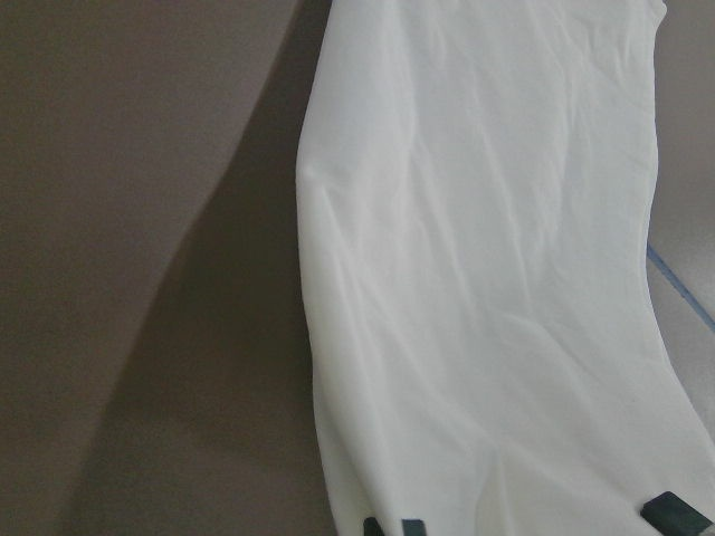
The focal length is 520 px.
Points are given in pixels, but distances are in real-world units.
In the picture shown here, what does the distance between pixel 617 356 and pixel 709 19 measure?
17.74 inches

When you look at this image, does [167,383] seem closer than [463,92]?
Yes

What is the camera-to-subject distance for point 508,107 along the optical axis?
31.6 centimetres

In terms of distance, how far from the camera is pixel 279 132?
0.222m

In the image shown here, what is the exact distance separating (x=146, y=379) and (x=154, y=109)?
9.8 cm

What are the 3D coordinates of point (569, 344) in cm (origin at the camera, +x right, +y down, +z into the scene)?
(13.5, 4.7, 33.1)

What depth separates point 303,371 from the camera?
22.0 cm

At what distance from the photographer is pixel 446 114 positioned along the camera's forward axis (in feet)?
0.925

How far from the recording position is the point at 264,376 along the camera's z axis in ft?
0.684

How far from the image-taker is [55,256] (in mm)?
168

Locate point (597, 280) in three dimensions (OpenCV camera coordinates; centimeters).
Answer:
(16.8, 0.7, 36.6)

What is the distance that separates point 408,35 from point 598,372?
0.799ft

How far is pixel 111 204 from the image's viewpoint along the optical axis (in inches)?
7.07

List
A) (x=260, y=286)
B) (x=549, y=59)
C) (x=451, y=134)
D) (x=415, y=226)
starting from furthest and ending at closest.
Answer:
(x=549, y=59) > (x=451, y=134) > (x=415, y=226) > (x=260, y=286)

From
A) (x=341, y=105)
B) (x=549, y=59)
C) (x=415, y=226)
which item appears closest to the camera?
(x=341, y=105)

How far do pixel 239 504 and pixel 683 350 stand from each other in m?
0.421

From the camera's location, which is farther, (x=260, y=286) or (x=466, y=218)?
(x=466, y=218)

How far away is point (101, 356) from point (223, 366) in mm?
44

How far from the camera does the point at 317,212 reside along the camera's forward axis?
0.670 feet

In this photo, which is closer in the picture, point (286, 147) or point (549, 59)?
point (286, 147)

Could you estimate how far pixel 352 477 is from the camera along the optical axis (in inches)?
6.75

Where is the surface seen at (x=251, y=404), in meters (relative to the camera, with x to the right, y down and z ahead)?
(-0.042, 0.053, 0.204)

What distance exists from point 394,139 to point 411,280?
0.227 ft
